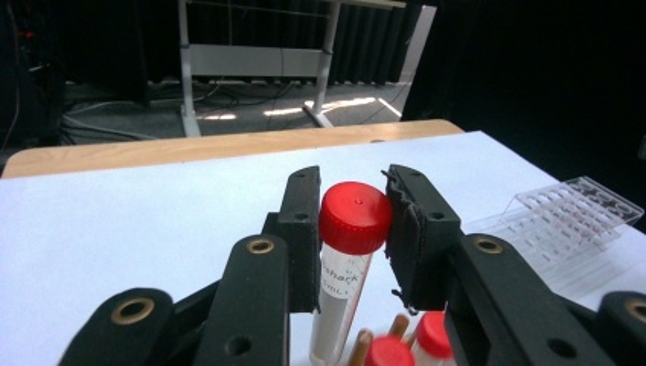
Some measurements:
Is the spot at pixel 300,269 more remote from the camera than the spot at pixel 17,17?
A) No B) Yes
A) No
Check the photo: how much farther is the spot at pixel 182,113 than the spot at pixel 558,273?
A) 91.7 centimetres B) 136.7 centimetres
B) 136.7 centimetres
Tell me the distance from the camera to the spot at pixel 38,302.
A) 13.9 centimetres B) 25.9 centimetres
B) 25.9 centimetres
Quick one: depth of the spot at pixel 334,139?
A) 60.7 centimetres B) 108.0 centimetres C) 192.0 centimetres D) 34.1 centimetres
A) 60.7 centimetres
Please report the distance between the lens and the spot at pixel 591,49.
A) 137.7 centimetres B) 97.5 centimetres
B) 97.5 centimetres
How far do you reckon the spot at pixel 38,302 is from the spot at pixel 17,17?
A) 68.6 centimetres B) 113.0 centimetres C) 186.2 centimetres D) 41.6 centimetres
C) 186.2 centimetres
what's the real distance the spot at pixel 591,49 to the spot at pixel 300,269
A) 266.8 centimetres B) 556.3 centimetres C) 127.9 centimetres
C) 127.9 centimetres
